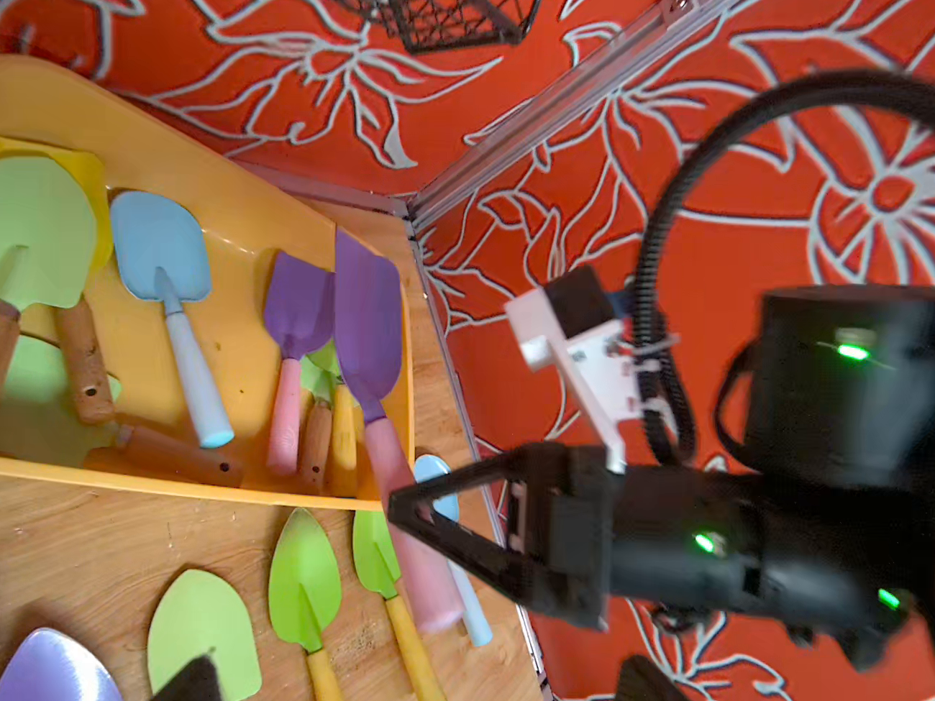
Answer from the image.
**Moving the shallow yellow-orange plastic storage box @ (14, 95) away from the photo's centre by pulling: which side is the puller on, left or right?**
left

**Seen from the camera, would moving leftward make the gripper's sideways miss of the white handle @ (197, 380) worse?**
no

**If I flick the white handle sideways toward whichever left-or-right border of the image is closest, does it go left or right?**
left

